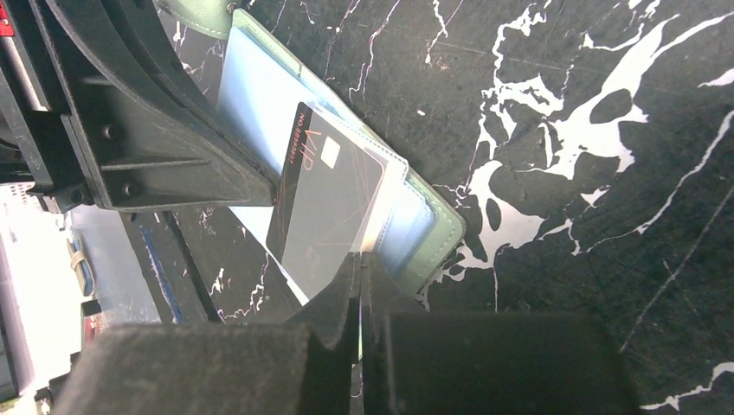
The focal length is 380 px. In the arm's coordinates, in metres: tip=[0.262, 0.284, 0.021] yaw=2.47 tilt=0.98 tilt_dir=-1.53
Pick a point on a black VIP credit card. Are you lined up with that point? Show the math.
Black VIP credit card: at (332, 173)
Going straight down, the gripper lands at: (381, 253)
Offset right in the image ≈ -0.020 m
Offset up in the image ≈ 0.033 m
Image right, in the arm's axes = (cos(yaw), sin(yaw)) = (cos(2.47), sin(2.47)) = (-0.783, 0.622)
Image up, in the arm's axes = (-sin(yaw), cos(yaw)) = (-0.622, -0.783)
Move = offset right × image right + offset up × image up = -0.020 × (-0.783, 0.622) + 0.033 × (-0.622, -0.783) = (-0.005, -0.038) m
Goal = tip + move = (0.262, 0.284) + (-0.005, -0.038) = (0.257, 0.246) m
Distance to move = √((-0.005)² + (-0.038)²) = 0.038 m
Lined up (within 0.02 m)? 0.038 ≥ 0.02, so no
